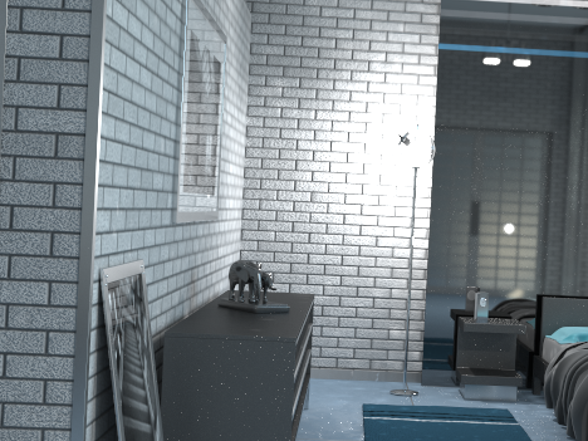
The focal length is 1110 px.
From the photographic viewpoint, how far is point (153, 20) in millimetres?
4148

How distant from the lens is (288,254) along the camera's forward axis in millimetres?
7816

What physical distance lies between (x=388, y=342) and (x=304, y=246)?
0.89m

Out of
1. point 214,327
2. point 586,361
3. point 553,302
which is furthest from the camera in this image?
point 553,302

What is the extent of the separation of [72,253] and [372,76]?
4.72 meters

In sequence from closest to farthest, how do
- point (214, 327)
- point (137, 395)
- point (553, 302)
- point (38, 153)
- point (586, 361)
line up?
point (38, 153) → point (137, 395) → point (214, 327) → point (586, 361) → point (553, 302)

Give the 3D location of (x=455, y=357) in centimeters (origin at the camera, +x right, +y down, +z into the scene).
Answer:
(111, 95, 762)

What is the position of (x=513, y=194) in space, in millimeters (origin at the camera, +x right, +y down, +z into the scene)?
(1511, -183, 7583)

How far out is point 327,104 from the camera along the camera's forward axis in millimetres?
7795

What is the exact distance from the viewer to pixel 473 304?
25.0ft

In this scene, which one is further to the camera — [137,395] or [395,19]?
[395,19]

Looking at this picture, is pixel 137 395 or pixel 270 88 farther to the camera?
pixel 270 88

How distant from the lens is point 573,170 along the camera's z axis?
7.56 meters

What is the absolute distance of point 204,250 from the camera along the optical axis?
5902mm

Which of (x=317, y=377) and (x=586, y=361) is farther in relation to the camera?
(x=317, y=377)

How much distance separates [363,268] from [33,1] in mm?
4725

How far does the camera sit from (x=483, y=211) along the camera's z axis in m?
7.60

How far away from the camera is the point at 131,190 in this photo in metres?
3.89

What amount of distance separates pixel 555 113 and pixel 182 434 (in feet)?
13.7

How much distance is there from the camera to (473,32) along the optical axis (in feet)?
24.9

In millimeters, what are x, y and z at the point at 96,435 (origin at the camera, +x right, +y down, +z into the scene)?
(-607, 665, 3535)

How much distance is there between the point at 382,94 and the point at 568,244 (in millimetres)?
1663

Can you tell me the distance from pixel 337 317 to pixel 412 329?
1.76 feet
